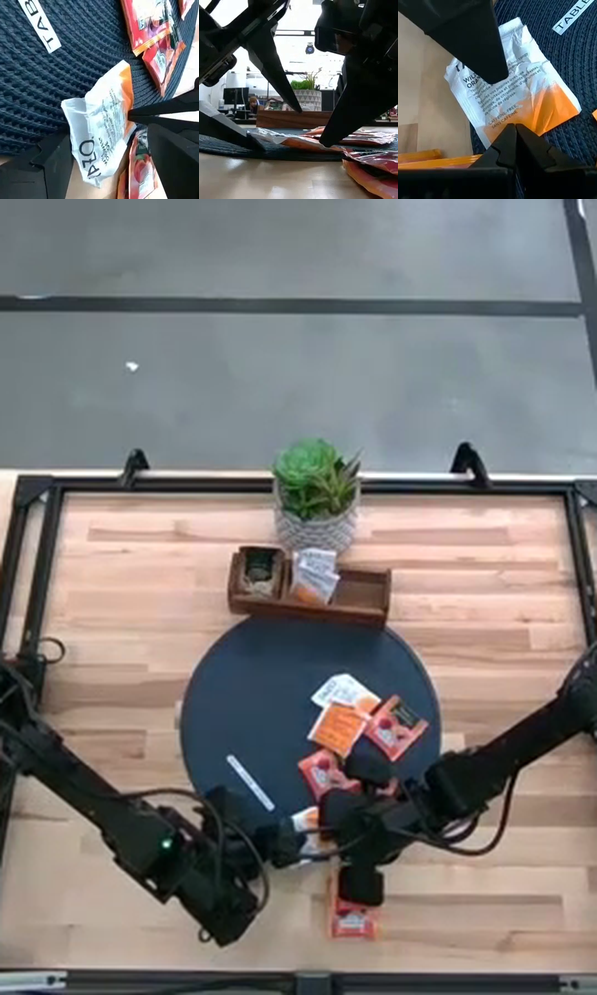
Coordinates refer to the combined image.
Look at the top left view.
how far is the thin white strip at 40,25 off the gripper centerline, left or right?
3.8 cm to the left, more or less.

